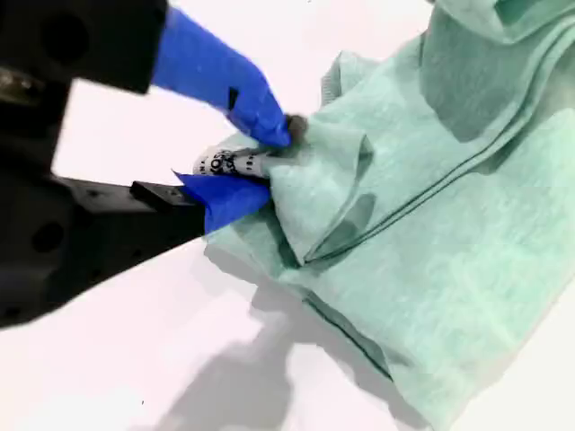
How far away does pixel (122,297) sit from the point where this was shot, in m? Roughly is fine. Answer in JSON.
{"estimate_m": 0.19}
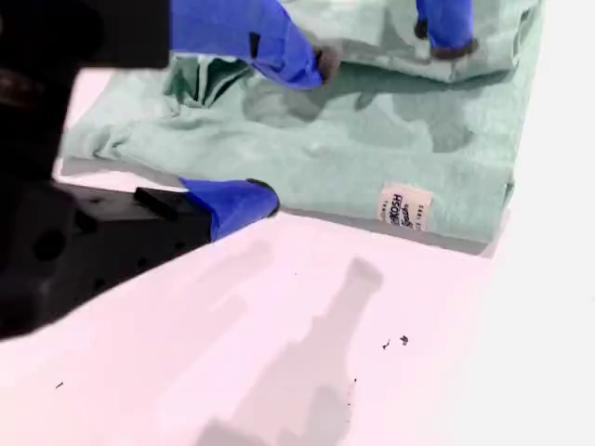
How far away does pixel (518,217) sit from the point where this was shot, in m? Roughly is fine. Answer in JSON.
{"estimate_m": 0.14}
